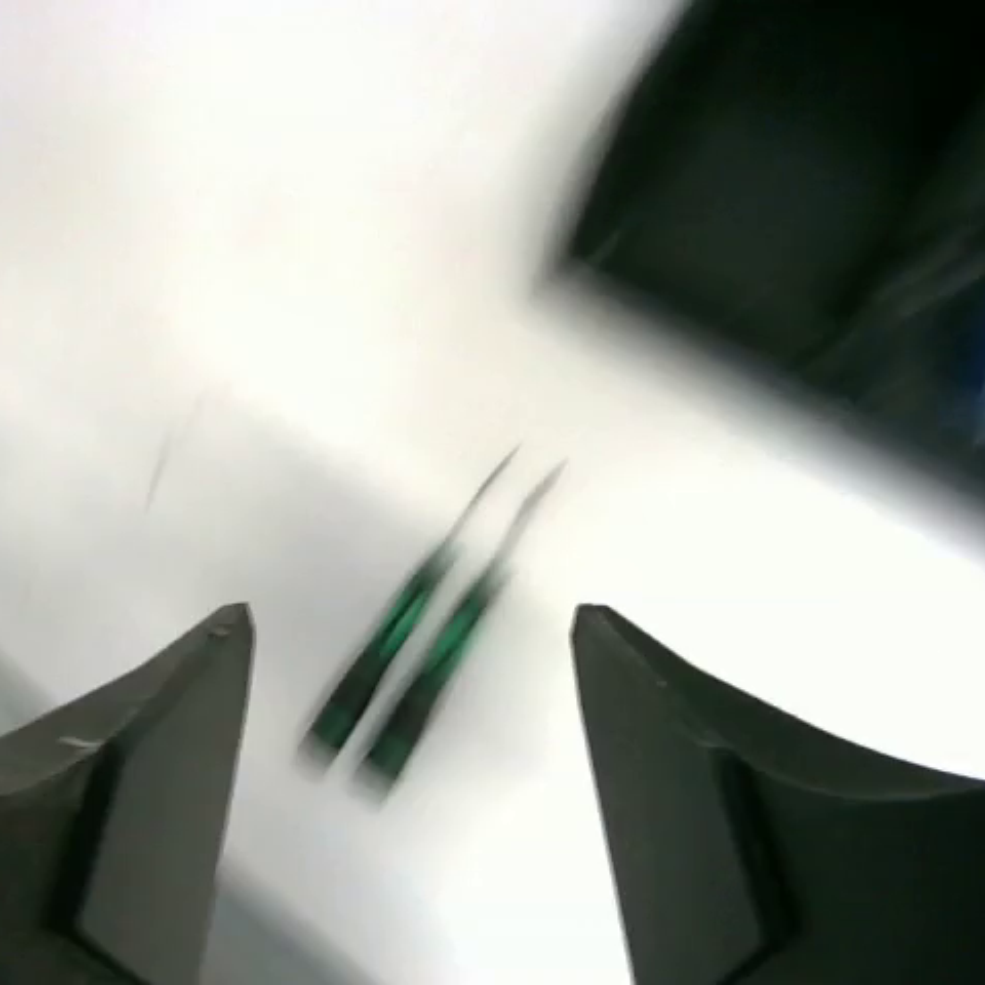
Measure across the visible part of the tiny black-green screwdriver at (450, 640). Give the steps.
True size ≈ 13.6 cm
Endpoints: (378, 773), (533, 489)
Size in pixels = √((533 - 378)² + (773 - 489)²) = 324 px
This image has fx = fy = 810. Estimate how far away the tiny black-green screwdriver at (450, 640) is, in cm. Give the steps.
Distance from the camera = focal length × true size / size in pixels = 810 × 13.6 / 324 = 34.0 cm
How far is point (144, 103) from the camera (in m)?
0.406
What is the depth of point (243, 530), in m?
0.364
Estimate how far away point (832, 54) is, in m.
0.351
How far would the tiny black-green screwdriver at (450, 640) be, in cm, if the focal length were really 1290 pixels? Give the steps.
Distance from the camera = focal length × true size / size in pixels = 1290 × 13.6 / 324 = 54.1 cm
